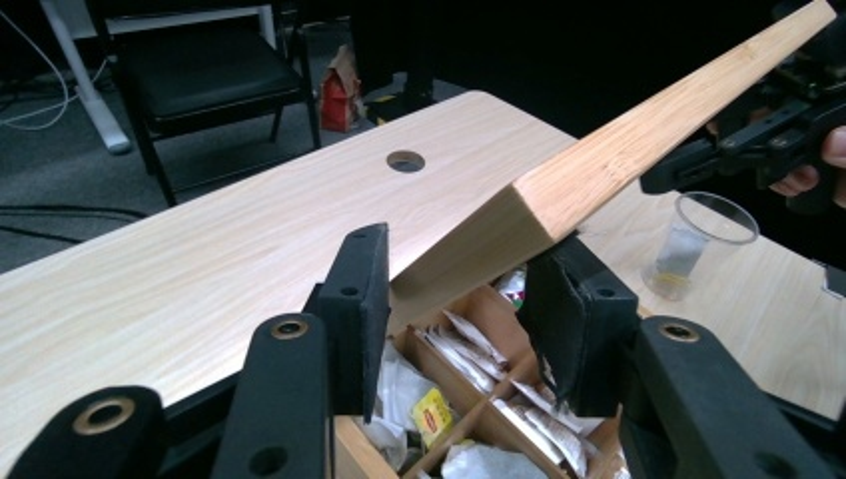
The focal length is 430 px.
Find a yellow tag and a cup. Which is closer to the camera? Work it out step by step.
Yellow tag: at (429, 414), depth: about 26.2 cm
Cup: at (713, 228), depth: about 39.8 cm
Compare the depths: 26.2 < 39.8
Closer: yellow tag
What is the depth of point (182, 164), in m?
1.441
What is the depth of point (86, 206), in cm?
128.9
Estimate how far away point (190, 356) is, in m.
0.337
